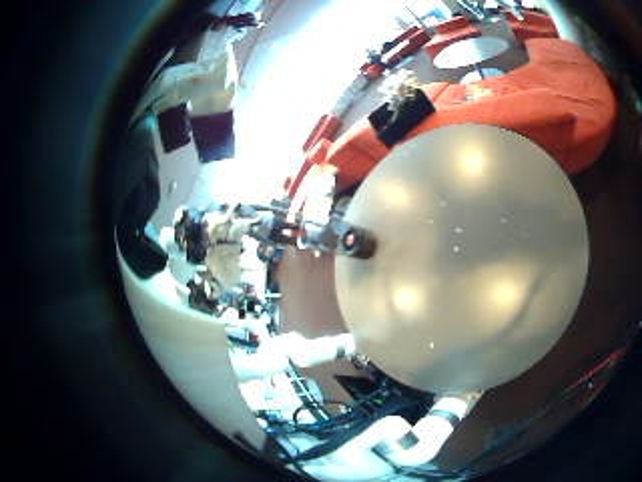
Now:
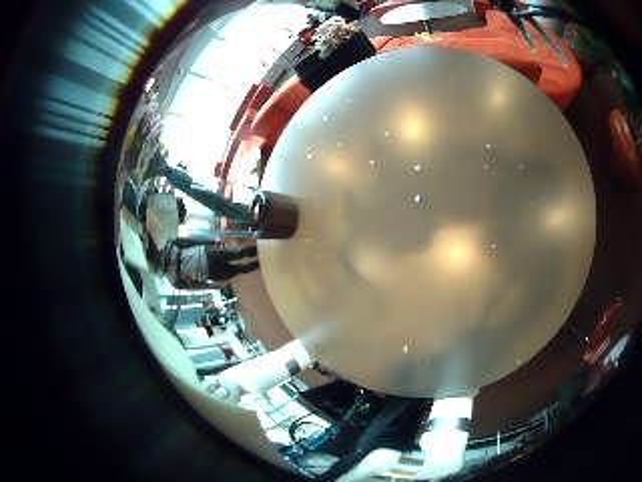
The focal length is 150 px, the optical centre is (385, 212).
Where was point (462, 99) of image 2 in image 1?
[494, 182]
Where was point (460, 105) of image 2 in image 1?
[492, 187]
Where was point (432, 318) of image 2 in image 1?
[452, 326]
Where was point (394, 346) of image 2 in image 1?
[423, 344]
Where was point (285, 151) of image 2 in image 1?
[368, 196]
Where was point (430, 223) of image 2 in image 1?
[461, 266]
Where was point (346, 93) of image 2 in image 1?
[415, 163]
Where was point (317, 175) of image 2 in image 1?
[393, 222]
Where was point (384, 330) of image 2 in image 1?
[420, 331]
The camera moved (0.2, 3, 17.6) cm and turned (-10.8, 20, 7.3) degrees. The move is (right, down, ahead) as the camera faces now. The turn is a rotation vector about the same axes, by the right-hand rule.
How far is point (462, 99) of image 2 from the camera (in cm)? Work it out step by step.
Same point in image 1: (494, 182)
Lens distortion: too large to triangulate
Depth by eye ≈ 21.2 cm
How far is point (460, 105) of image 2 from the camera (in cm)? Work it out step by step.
Same point in image 1: (492, 187)
Lens distortion: too large to triangulate
Depth by eye ≈ 21.3 cm
